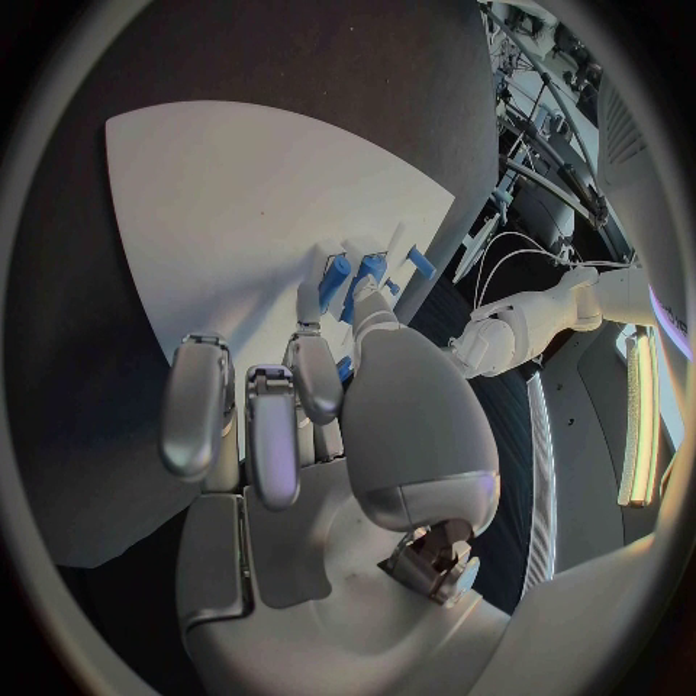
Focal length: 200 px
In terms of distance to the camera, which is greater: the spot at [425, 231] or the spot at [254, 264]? the spot at [425, 231]
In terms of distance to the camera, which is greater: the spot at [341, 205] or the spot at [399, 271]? the spot at [399, 271]
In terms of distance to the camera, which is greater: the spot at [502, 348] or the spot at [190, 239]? the spot at [502, 348]
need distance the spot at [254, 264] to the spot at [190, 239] 0.040 m
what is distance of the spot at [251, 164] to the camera 0.066 m
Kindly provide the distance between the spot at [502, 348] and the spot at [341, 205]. 0.323 m
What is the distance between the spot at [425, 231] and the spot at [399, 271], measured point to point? 0.068 m
